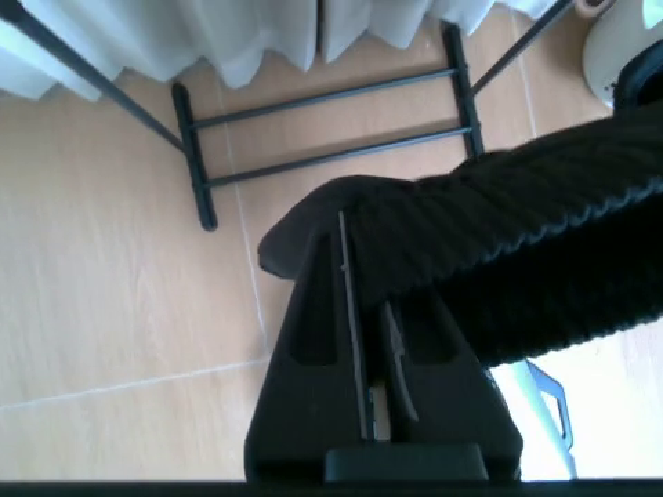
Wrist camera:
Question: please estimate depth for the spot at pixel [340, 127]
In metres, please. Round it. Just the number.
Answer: 1.19

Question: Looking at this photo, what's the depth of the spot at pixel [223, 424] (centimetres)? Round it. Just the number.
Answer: 117

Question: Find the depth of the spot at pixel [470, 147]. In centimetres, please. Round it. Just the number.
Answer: 119

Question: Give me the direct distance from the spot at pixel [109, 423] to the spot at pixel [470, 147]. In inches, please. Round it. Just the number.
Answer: 47

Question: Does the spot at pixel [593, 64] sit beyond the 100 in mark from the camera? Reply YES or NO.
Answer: NO

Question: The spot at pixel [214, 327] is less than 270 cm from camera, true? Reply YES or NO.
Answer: YES

